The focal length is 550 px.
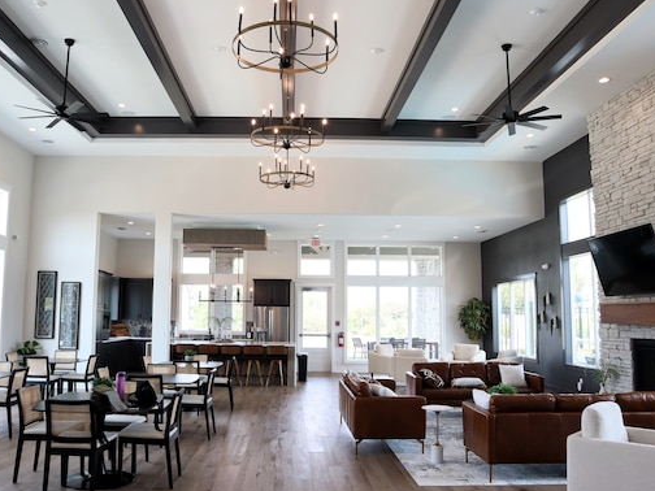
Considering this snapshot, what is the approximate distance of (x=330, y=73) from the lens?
26.0 feet

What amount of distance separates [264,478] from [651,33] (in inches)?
245

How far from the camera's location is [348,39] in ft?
22.8

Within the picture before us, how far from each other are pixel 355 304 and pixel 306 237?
2.43 meters

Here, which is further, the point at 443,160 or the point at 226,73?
the point at 443,160

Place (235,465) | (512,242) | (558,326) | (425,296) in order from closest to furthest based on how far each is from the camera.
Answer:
1. (235,465)
2. (558,326)
3. (512,242)
4. (425,296)

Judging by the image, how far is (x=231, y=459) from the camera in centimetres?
588

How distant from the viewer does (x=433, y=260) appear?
15577 mm

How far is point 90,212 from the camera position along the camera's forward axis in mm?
10784

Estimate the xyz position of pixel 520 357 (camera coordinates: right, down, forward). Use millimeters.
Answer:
(4181, 2445, 12246)

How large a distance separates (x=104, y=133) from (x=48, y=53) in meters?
2.65

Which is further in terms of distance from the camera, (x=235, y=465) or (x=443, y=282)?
(x=443, y=282)

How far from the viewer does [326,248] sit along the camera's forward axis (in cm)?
1528

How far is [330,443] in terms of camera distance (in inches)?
266

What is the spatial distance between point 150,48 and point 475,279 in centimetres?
1124

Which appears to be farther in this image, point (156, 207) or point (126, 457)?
point (156, 207)

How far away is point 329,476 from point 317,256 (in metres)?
10.0

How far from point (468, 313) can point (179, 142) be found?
8705 mm

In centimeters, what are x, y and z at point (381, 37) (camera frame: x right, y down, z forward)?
(66, -256, 689)

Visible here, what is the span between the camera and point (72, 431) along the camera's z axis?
442 cm

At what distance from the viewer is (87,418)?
14.5ft

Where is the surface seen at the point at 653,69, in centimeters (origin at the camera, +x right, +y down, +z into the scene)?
(409, -222, 724)

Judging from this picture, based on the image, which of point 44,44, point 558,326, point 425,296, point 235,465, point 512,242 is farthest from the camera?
point 425,296
